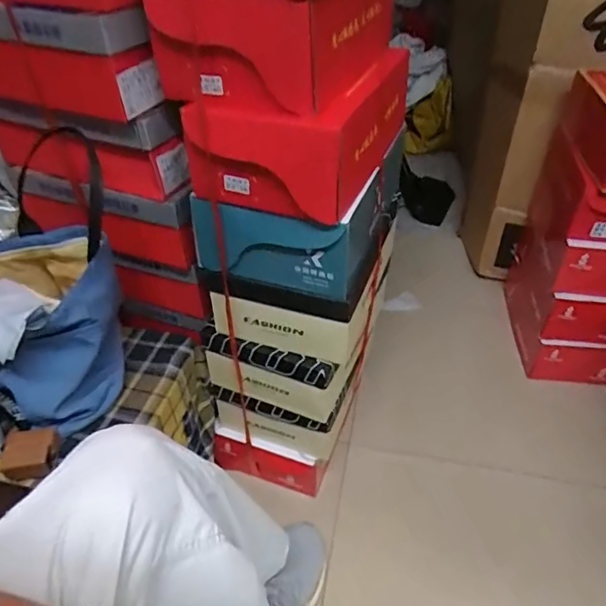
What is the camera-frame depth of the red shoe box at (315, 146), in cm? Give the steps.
Edges: (190, 177), (404, 119)
Physical span parallel to the image plane ≈ 28.0 cm
Apparent span = √((404 - 190)² + (177 - 119)²) = 222 px
Focal length ≈ 510 px
Depth = focal length · physical span / apparent span = 510 · 28.0 / 222 = 64.3 cm
